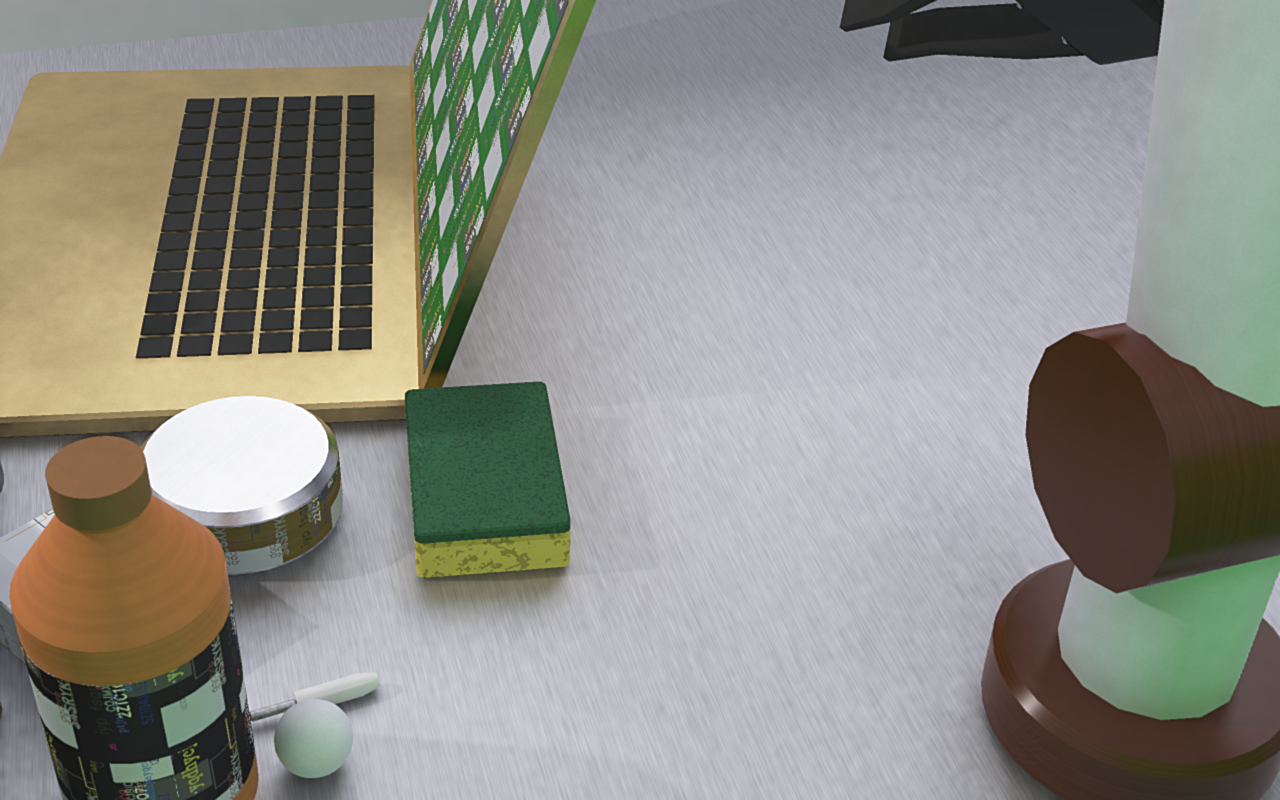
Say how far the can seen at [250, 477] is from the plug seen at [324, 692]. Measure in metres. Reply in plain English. The straight-line distance between the can seen at [250, 477] and the plug seen at [324, 692] is 0.106 m.
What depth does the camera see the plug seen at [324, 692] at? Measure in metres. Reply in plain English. Measured from the camera, the plug seen at [324, 692] is 0.633 m away.
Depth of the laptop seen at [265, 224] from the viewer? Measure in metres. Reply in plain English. The laptop seen at [265, 224] sits 0.889 m from the camera.
